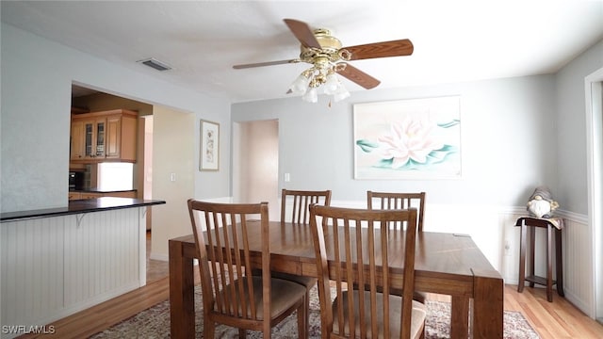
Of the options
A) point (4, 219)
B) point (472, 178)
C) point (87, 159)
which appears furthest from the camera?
point (87, 159)

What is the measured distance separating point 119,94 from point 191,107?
943mm

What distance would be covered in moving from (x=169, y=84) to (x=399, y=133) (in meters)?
2.79

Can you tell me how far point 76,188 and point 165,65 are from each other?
3803 millimetres

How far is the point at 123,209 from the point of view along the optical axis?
287 centimetres

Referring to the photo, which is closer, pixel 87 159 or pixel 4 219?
pixel 4 219

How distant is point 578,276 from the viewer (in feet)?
8.57

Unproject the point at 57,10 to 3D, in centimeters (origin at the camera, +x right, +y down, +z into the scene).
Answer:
(-159, -104, 190)

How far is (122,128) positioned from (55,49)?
2.58 m

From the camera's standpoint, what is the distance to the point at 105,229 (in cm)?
271

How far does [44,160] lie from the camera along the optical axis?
2.26 meters

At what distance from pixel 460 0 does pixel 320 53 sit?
2.93 feet

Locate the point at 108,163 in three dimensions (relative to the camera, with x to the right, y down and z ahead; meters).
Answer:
(-3.37, -0.11, 5.09)

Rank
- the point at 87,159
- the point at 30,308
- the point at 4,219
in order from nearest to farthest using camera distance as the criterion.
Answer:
the point at 4,219 < the point at 30,308 < the point at 87,159

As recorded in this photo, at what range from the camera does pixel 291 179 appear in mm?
4059

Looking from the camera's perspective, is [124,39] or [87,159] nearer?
[124,39]

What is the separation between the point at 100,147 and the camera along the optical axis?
16.1 feet

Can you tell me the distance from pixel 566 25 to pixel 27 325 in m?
4.44

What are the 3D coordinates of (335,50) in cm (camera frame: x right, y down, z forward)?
(23, -79, 194)

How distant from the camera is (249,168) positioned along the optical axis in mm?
5016

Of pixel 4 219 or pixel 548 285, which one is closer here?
pixel 4 219

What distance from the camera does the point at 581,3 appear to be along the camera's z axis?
181 cm

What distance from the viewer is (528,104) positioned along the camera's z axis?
123 inches
